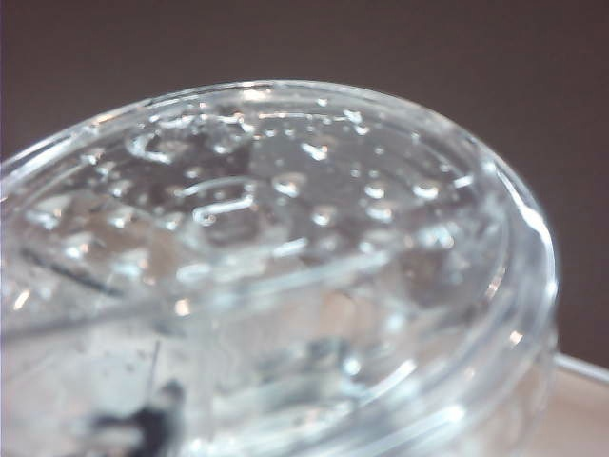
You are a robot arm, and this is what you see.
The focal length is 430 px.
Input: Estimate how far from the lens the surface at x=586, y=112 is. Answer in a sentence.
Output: The photo places the surface at x=586, y=112 at a depth of 248 mm.
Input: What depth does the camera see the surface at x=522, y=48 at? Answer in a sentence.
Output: The surface at x=522, y=48 appears at a camera distance of 249 mm.
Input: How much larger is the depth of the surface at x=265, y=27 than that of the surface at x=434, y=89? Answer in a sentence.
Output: In this image, the surface at x=265, y=27 is behind the surface at x=434, y=89 by roughly 44 mm.
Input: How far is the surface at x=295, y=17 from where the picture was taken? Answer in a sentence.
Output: By my estimate, the surface at x=295, y=17 is 315 mm from the camera.
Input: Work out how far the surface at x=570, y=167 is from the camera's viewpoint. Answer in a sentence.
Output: The z-distance from the camera to the surface at x=570, y=167 is 269 mm.
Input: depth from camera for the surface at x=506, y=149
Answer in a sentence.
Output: The distance between the lens and the surface at x=506, y=149 is 285 mm.
